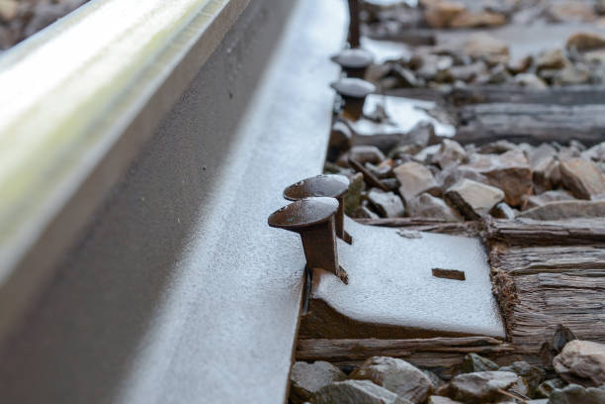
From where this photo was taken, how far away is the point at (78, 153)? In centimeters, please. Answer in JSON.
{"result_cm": 40.9}
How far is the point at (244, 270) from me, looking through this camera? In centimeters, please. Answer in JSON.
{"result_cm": 56.4}
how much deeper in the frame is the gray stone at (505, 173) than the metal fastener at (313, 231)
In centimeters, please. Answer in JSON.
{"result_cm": 16.9}
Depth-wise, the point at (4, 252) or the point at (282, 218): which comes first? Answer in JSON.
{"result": "point at (4, 252)"}
